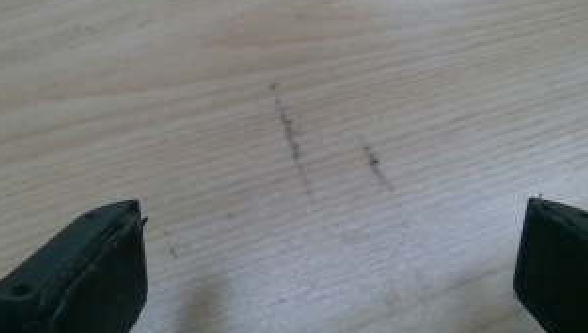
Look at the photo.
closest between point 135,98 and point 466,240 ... point 466,240
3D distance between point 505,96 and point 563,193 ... 3.5cm
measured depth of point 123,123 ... 14.3cm
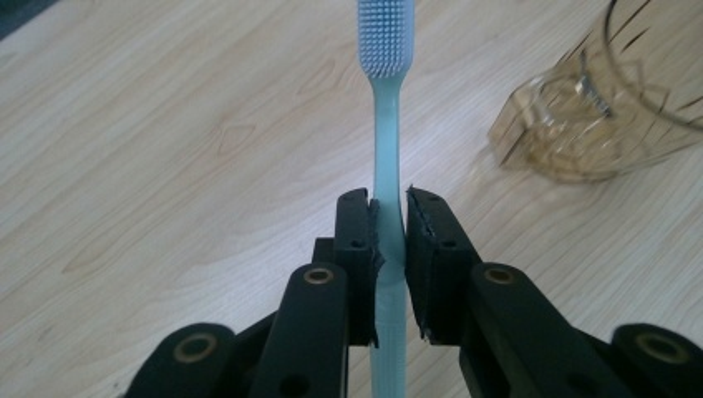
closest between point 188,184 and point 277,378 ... point 277,378
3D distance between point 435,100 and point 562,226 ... 11.7cm
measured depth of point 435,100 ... 25.0cm
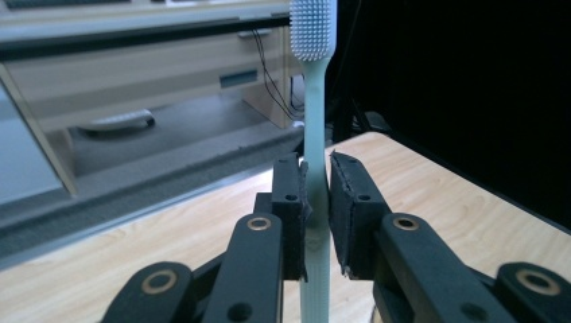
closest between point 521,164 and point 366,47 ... point 521,164
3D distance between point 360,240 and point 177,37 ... 113.0cm
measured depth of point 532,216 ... 42.0cm
